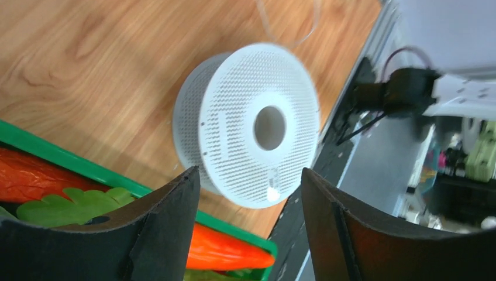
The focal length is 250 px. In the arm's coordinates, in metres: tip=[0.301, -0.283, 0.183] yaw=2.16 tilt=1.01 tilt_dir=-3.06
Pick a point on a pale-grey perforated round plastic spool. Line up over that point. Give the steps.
Pale-grey perforated round plastic spool: at (247, 120)
Where the gripper would land: (155, 149)
Error right in the picture: about 0.082 m
Error up in the picture: about 0.034 m
Picture right, in the arm's axes = (cos(yaw), sin(yaw)) = (cos(2.16), sin(2.16)) = (-0.556, 0.831)
Picture up, in the arm's axes = (-sin(yaw), cos(yaw)) = (-0.831, -0.556)
Move = error right * picture right + error up * picture up = 0.082 * (-0.556, 0.831) + 0.034 * (-0.831, -0.556) = (-0.074, 0.049) m
Goal = tip + move = (0.301, -0.283) + (-0.074, 0.049) = (0.227, -0.234) m
Length of the move = sqrt((-0.074)^2 + 0.049^2) = 0.089 m
Lined up before the move (within 0.02 m)? 0.089 >= 0.02, so no
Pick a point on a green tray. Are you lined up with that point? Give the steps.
Green tray: at (16, 137)
Where the gripper would land: (155, 149)
Error right in the picture: about -0.112 m
Error up in the picture: about 0.017 m
Picture right, in the arm's axes = (cos(yaw), sin(yaw)) = (cos(2.16), sin(2.16)) = (-0.556, 0.831)
Picture up, in the arm's axes = (-sin(yaw), cos(yaw)) = (-0.831, -0.556)
Move = error right * picture right + error up * picture up = -0.112 * (-0.556, 0.831) + 0.017 * (-0.831, -0.556) = (0.048, -0.103) m
Goal = tip + move = (0.301, -0.283) + (0.048, -0.103) = (0.349, -0.386) m
Length of the move = sqrt(0.048^2 + (-0.103)^2) = 0.114 m
Lined up (within 0.02 m)? 0.114 >= 0.02, so no
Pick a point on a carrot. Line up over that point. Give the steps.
Carrot: at (221, 253)
Where the gripper would land: (155, 149)
Error right in the picture: about 0.044 m
Error up in the picture: about -0.107 m
Picture right, in the arm's axes = (cos(yaw), sin(yaw)) = (cos(2.16), sin(2.16)) = (-0.556, 0.831)
Picture up, in the arm's axes = (-sin(yaw), cos(yaw)) = (-0.831, -0.556)
Move = error right * picture right + error up * picture up = 0.044 * (-0.556, 0.831) + (-0.107) * (-0.831, -0.556) = (0.064, 0.096) m
Goal = tip + move = (0.301, -0.283) + (0.064, 0.096) = (0.365, -0.187) m
Length of the move = sqrt(0.064^2 + 0.096^2) = 0.115 m
Lined up before the move (within 0.02 m)? 0.115 >= 0.02, so no
